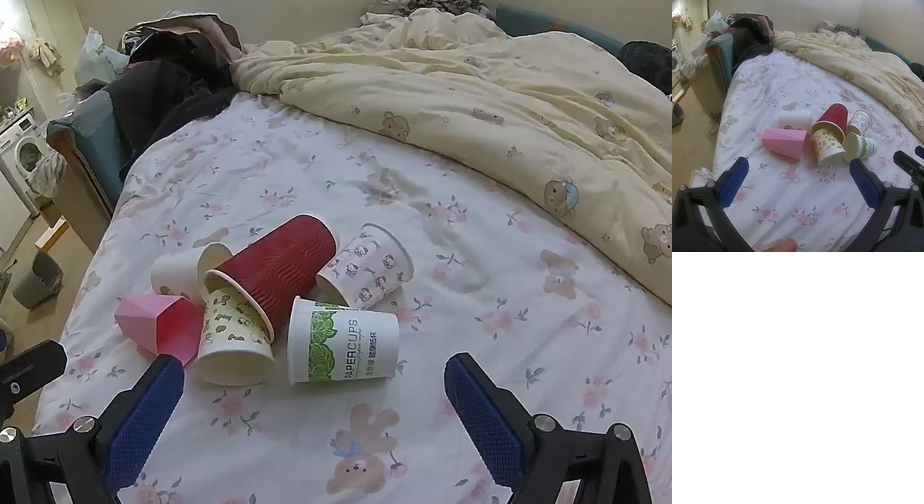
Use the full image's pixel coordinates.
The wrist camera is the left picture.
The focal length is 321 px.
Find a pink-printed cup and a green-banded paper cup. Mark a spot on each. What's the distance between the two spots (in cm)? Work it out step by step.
Pink-printed cup: at (368, 268), depth ≈ 27.4 cm
Green-banded paper cup: at (345, 341), depth ≈ 22.7 cm
Difference in the image plane ≈ 5.8 cm
Depth difference = 27.4 − 22.7 = 4.7 cm
Total distance = √(difference in the image plane² + depth difference²) = √(5.8² + 4.7²) = 7.5 cm
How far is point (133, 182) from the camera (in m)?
0.548
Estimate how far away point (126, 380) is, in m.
0.280
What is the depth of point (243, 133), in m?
0.620
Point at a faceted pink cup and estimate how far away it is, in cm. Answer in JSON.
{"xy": [160, 323], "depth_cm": 25.9}
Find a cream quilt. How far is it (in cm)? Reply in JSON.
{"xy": [534, 102], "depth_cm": 42.0}
